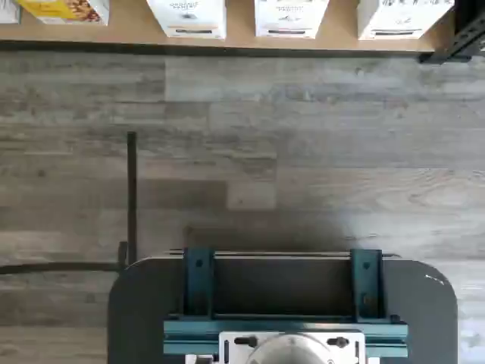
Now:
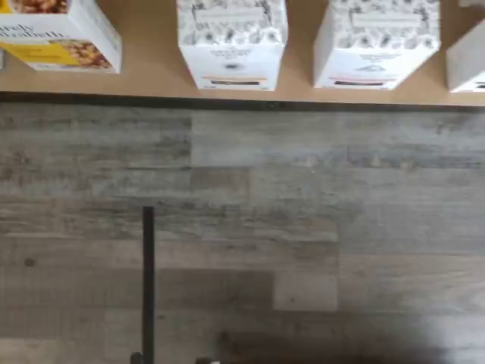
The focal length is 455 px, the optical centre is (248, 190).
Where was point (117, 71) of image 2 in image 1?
[106, 24]
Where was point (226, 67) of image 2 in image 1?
[183, 17]
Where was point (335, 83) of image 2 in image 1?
[268, 31]
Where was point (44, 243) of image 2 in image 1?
[52, 159]
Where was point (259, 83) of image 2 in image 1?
[211, 31]
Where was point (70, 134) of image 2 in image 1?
[70, 75]
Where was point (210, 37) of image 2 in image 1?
out of view
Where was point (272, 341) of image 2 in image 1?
[226, 232]
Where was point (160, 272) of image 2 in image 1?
[141, 181]
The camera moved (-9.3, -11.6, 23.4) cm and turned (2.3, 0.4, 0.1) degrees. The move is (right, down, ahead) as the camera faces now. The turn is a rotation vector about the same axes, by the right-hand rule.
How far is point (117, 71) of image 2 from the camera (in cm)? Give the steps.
In image 1: (106, 24)
Lens distortion: small
With the camera's turn undone = (106, 24) rotated by (-2.3, -0.4, -0.1) degrees = (104, 44)
Shift in y = 44 - 71 = -27 px
Pixels from centre = 44 - 190 = -146 px
Depth = (focal length · move down - pixels from centre · move ahead) / shift = (455 · (-11.6) - (-146) · 23.4) / (-27) = (-5278 - (-3416.4)) / (-27) = -1861.6 / (-27) = 68.9 cm
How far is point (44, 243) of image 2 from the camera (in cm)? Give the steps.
In image 1: (52, 159)
Lens distortion: small
With the camera's turn undone = (52, 159) rotated by (-2.3, -0.4, -0.1) degrees = (49, 178)
Shift in y = 178 - 243 = -65 px
Pixels from centre = 178 - 190 = -12 px
Depth = (focal length · move down - pixels from centre · move ahead) / shift = (455 · (-11.6) - (-12) · 23.4) / (-65) = (-5278 - (-280.8)) / (-65) = -4997.2 / (-65) = 76.9 cm
